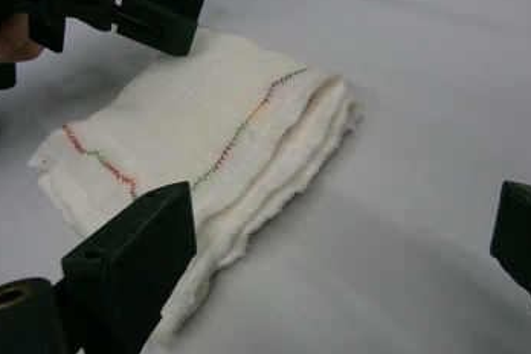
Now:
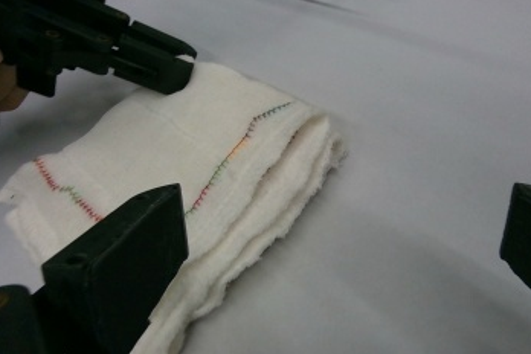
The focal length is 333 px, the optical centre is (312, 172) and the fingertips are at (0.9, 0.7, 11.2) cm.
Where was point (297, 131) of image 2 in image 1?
[313, 94]
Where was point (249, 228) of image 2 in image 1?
[269, 182]
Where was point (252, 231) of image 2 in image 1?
[272, 185]
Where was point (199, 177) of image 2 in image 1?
[220, 139]
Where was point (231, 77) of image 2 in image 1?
[248, 46]
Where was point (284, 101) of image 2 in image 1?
[300, 67]
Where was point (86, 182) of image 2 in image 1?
[112, 146]
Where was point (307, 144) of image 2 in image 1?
[323, 105]
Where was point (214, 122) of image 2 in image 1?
[234, 89]
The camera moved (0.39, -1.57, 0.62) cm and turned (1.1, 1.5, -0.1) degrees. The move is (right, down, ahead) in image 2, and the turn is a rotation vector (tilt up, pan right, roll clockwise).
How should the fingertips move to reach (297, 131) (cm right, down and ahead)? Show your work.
Match in image 1: (313, 94)
Lens distortion: small
Without the rotation = (313, 94) rotated by (-1.1, -1.5, 0.1) degrees = (304, 101)
Disparity in y = 101 - 131 = -30 px
Pixels from centre = 101 - 172 = -71 px
Depth = (focal length × move down - pixels from centre × move ahead) / disparity = (333 × (-1.57) - (-71) × 0.62) / (-30) = (-522.81 - (-44.02)) / (-30) = -478.79 / (-30) = 16.0 cm
Right of the camera = (x - centre x) × depth / focal length = (297 - 312) × 16.0 / 333 = -0.7 cm
Down from the camera = (y - centre y) × depth / focal length = (131 - 172) × 16.0 / 333 = -2.0 cm
Offset = (right, down, depth) - fingertips = (-0.7, -2.0, 16.0) - (0.9, 0.7, 11.2) = (-1.6, -2.7, 4.8) cm
Would the fingertips close on that exact spot? no
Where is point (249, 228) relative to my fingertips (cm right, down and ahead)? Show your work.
Match in image 1: (269, 182)
Lens distortion: small
Without the rotation = (269, 182) rotated by (-1.1, -1.5, 0.1) degrees = (260, 188)
Disparity in y = 188 - 228 = -40 px
Pixels from centre = 188 - 172 = 16 px
Depth = (focal length × move down - pixels from centre × move ahead) / disparity = (333 × (-1.57) - 16 × 0.62) / (-40) = (-522.81 - 9.92) / (-40) = -532.73 / (-40) = 13.3 cm
Right of the camera = (x - centre x) × depth / focal length = (249 - 312) × 13.3 / 333 = -2.5 cm
Down from the camera = (y - centre y) × depth / focal length = (228 - 172) × 13.3 / 333 = 2.2 cm
Offset = (right, down, depth) - fingertips = (-2.5, 2.2, 13.3) - (0.9, 0.7, 11.2) = (-3.4, 1.5, 2.1) cm
Would the fingertips close on that exact spot? no
